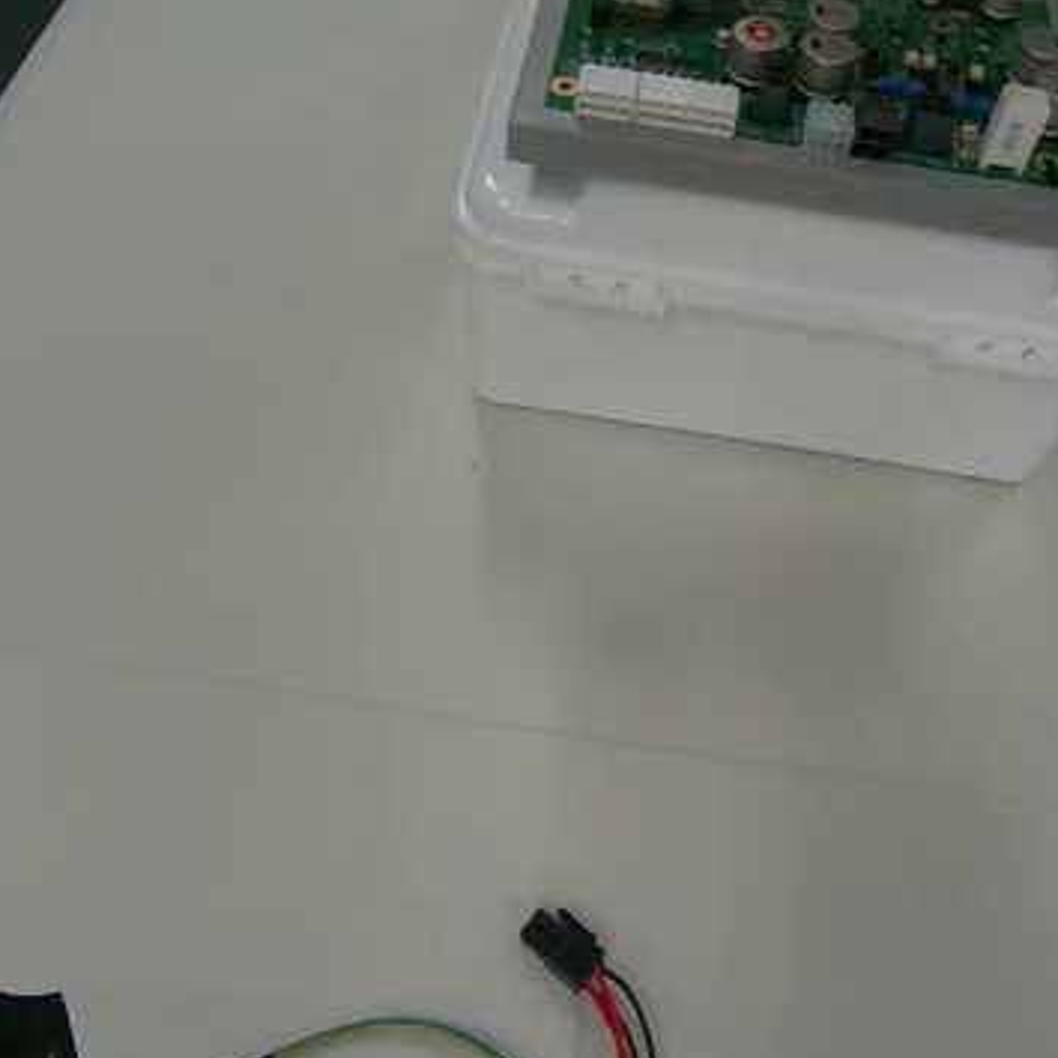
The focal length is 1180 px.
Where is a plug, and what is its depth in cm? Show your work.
Position in the image: (554, 942)
Edge pixels: (534, 915), (594, 975)
Size in the image = sqrt((594 - 534)^2 + (975 - 915)^2) = 85 px
True size ≈ 2.5 cm
Depth = focal length * true size / size in the image = 1180 * 2.5 / 85 = 34.7 cm
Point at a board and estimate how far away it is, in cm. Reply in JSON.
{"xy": [811, 52], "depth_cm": 37.8}
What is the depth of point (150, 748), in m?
0.39
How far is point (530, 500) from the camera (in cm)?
46.1
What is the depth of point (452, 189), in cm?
56.0
